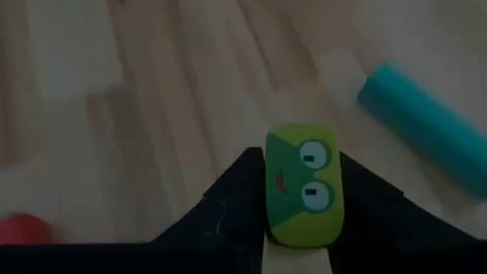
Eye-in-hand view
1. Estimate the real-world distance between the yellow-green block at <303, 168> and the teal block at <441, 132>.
11cm.
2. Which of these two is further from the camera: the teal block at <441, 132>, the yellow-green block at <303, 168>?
The teal block.
